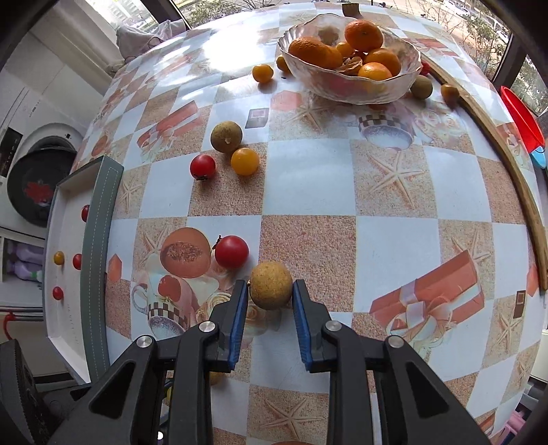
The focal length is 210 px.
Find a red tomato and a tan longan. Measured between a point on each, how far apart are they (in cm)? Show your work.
Red tomato: at (231, 252), depth ≈ 13.3 cm
Tan longan: at (271, 285), depth ≈ 11.0 cm
Difference in the image plane ≈ 2.9 cm
Depth difference = 13.3 - 11.0 = 2.3 cm
Total distance = √(difference in the image plane² + depth difference²) = √(2.9² + 2.3²) = 3.7 cm
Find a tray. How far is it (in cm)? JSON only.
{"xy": [98, 246], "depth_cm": 18.0}
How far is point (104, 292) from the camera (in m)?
0.18
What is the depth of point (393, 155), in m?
0.14
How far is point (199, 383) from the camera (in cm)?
5.0
